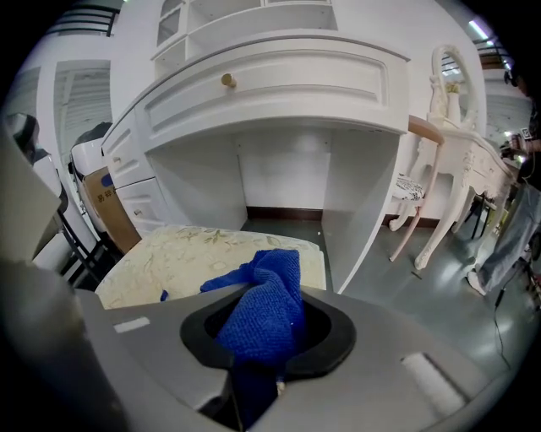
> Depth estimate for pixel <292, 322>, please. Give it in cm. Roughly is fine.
7 centimeters
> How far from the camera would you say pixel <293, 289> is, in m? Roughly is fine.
0.08 meters
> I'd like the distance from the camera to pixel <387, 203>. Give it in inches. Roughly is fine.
9 inches
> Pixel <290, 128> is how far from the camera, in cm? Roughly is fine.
65 centimeters
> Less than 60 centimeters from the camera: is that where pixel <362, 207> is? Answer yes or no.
yes
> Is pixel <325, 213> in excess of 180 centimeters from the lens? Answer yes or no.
no
